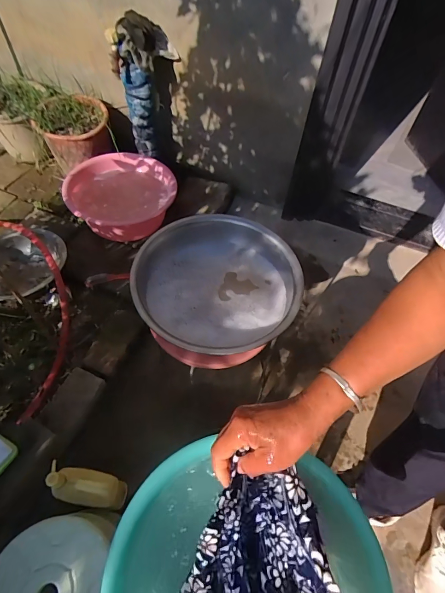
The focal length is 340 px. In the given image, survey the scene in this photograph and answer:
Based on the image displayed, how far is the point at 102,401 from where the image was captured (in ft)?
3.44

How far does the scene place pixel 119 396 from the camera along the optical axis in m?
1.07

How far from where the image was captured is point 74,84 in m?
1.48

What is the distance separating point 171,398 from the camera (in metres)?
1.11

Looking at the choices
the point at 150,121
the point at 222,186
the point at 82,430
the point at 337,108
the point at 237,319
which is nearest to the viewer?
the point at 237,319

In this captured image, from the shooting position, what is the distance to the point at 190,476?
498 mm

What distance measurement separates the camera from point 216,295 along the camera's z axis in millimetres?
767

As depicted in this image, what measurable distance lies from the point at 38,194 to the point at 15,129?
27.4 centimetres

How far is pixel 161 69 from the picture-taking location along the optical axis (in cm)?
127.0

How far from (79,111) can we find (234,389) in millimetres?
1341

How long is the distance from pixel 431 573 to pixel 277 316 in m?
0.74

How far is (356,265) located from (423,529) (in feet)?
3.01

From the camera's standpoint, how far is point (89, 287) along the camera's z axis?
1.31 meters

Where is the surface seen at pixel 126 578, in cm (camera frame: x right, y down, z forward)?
(-12.0, 35.2, 42.4)

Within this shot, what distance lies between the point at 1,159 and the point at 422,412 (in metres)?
2.03

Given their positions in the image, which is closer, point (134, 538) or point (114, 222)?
point (134, 538)

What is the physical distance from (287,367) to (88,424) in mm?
658

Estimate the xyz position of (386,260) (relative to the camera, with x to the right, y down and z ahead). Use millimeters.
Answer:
(686, -149, 1426)

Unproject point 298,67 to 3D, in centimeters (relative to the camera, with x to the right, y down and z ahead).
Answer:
(25.4, -76.4, 113.6)

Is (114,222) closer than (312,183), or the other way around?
(114,222)

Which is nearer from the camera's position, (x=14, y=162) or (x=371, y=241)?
(x=371, y=241)

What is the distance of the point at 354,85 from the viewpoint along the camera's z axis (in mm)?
1108

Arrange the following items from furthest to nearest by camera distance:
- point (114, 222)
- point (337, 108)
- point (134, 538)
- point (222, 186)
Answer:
point (222, 186) → point (114, 222) → point (337, 108) → point (134, 538)
